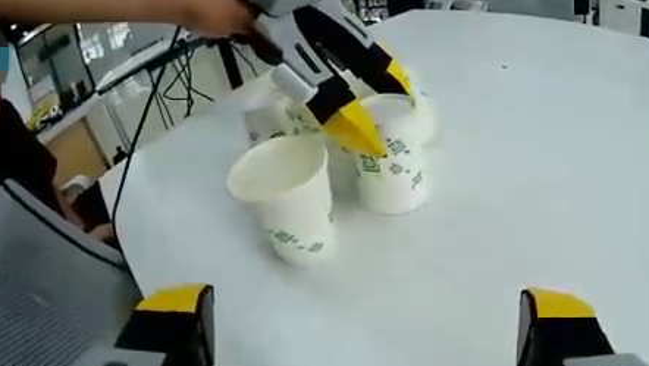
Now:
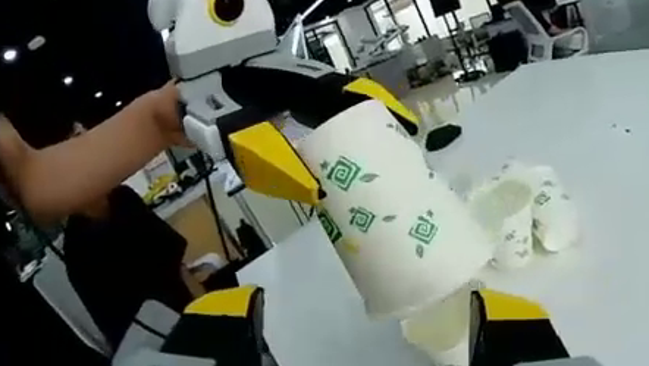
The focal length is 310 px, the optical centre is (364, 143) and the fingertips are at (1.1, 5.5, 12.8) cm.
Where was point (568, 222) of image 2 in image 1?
[431, 127]
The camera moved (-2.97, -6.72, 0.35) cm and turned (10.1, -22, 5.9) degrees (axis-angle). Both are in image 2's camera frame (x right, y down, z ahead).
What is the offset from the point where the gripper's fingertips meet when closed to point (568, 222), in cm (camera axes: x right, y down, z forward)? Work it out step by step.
Same point in image 1: (431, 127)
Lens distortion: too large to triangulate
Depth by eye ≈ 27.3 cm
Right of the camera ≈ 22.1 cm
Down from the camera ≈ 8.6 cm
From the fingertips = (right, down, depth) − fingertips = (22.1, 8.6, 27.3) − (1.1, 5.5, 12.8) = (21.0, 3.1, 14.5) cm
Would closing now pinch that exact spot? no
